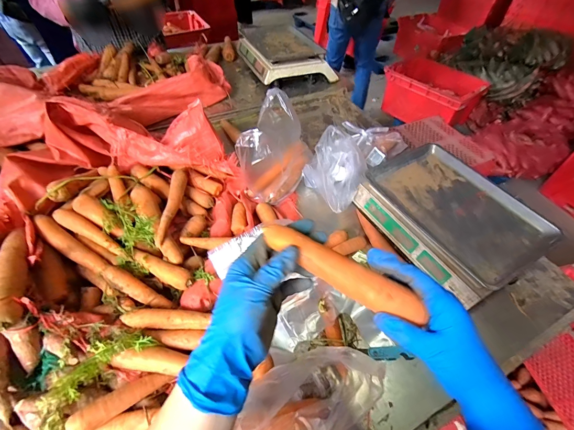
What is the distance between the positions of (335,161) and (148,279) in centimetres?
51.0

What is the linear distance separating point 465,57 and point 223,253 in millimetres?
2304

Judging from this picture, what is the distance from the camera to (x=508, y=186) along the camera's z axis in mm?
1868

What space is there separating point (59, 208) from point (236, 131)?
19.96 inches

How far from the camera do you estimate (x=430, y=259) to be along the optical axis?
57.8cm

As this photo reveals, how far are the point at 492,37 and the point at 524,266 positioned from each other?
2072mm

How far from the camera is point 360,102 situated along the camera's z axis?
221.6cm

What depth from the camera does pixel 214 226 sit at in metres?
0.67

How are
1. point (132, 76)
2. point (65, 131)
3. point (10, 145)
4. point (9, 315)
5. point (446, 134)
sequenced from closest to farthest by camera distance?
point (9, 315) → point (65, 131) → point (10, 145) → point (132, 76) → point (446, 134)

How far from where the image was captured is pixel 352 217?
0.75m

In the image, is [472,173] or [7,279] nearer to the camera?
[7,279]

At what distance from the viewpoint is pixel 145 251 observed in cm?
61.1

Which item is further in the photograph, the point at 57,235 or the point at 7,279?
the point at 57,235

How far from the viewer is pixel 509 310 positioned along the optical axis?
1.981 ft

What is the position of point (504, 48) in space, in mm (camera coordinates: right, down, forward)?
(1398, -1074, 1891)

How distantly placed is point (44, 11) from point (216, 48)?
593 millimetres

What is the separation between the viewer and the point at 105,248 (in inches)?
23.10

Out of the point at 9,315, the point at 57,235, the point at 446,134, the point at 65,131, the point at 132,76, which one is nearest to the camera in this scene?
the point at 9,315

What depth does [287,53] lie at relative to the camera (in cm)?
104.1

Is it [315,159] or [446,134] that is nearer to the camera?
[315,159]

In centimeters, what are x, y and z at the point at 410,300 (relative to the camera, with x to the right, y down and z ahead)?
(11.8, 8.1, 28.0)

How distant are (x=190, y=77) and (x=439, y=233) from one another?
32.51 inches

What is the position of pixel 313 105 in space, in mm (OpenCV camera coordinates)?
(97, -402, 1082)
